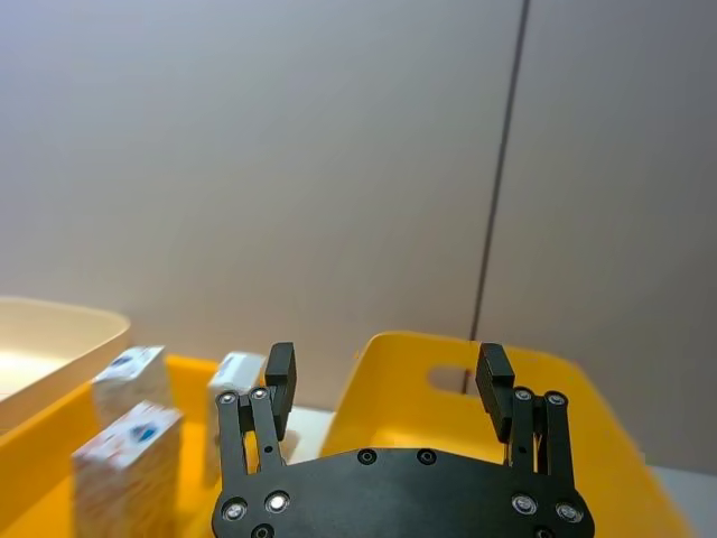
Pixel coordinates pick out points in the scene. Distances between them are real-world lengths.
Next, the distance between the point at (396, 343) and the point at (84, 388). 29.0 cm.
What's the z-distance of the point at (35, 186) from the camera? 51.3 cm.
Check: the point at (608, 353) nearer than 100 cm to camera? Yes.
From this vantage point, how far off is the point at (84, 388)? 38.4 cm.
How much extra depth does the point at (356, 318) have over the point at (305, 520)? 38.3 cm.
